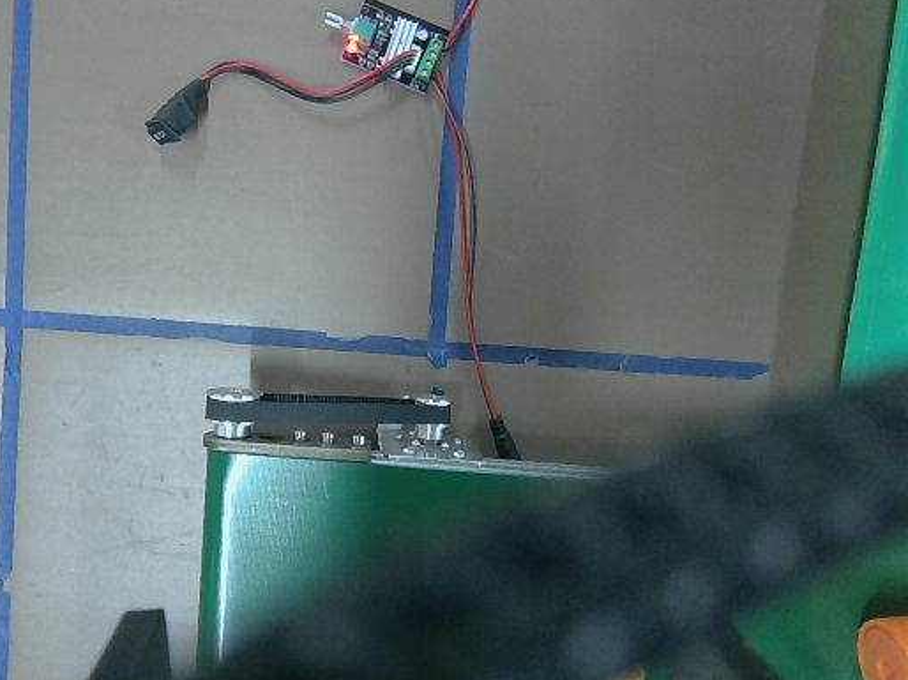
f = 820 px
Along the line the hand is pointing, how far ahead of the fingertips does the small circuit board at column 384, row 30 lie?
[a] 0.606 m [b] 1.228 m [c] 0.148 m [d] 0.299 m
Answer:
d
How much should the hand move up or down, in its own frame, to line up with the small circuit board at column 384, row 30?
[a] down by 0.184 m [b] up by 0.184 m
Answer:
b
